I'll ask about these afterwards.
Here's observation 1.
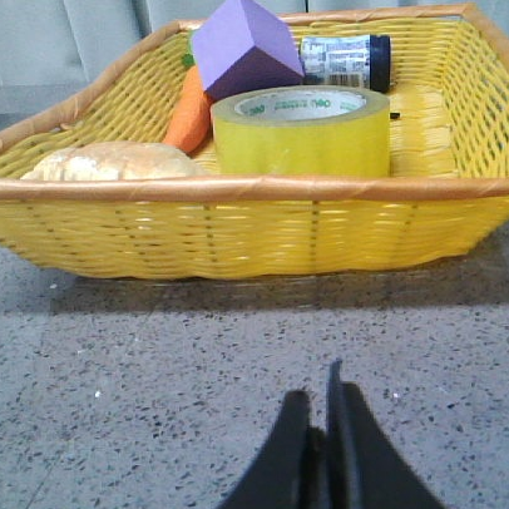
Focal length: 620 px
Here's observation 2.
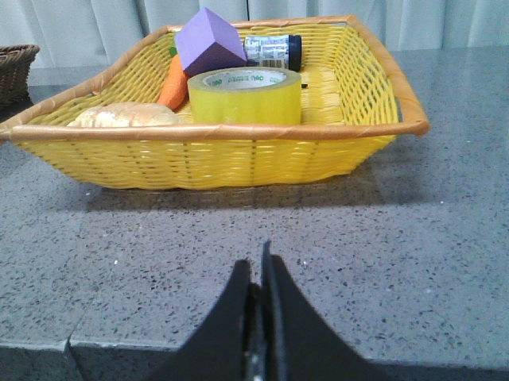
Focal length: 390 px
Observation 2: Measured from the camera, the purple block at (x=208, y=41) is 18.2 inches away.
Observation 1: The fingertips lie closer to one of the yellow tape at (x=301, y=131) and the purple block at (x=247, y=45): the yellow tape.
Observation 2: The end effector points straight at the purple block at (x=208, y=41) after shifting 2.2 inches to the left and 2.5 inches up.
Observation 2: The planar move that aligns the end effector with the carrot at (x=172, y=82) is 4.0 inches to the left and 0.7 inches up.
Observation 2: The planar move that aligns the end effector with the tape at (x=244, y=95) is 0.4 inches to the left and 0.9 inches up.
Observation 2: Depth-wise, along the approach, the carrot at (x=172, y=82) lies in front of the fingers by 15.2 inches.
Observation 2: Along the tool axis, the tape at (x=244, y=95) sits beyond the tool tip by 9.6 inches.
